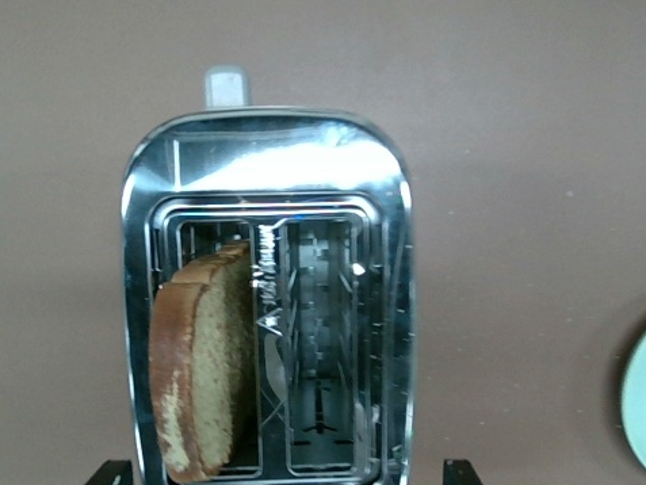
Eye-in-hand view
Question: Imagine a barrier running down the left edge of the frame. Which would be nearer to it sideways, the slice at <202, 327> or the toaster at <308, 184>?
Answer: the slice

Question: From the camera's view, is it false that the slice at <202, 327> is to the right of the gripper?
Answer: yes

